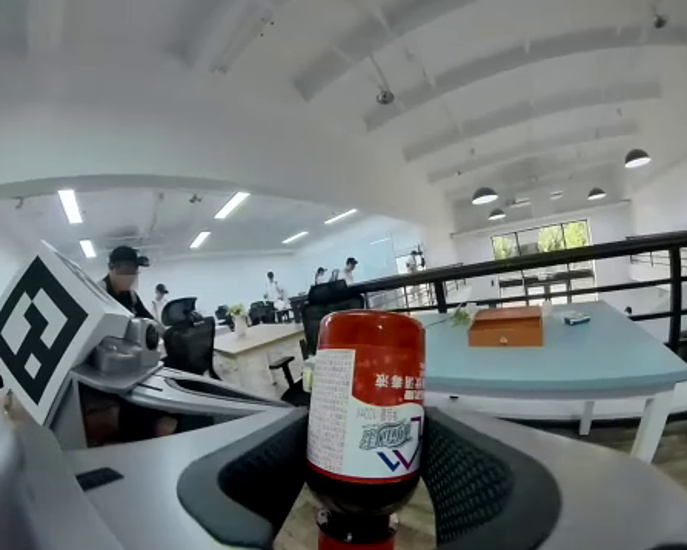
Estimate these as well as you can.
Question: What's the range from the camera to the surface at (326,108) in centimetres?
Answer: 311

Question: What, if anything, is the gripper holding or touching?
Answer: The gripper is holding an upside-down red bottle with a white label.

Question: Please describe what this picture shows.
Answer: The picture shows a gripper in the foreground of a bright, white-walled room with tables, office chairs, a dark railing and several people in the background.

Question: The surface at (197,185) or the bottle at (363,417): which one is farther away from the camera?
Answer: surface at (197,185)

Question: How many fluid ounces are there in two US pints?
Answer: There are 32 US fluid ounces in two US pints.

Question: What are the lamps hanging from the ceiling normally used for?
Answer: They are normally used for lighting a room.

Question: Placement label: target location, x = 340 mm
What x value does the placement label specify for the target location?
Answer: The label specifies an x value of 340 mm.

